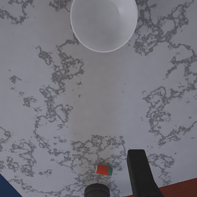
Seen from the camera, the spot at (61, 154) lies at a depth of 21.5 in.
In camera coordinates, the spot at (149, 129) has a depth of 19.8 in.
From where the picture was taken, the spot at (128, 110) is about 18.7 in away.
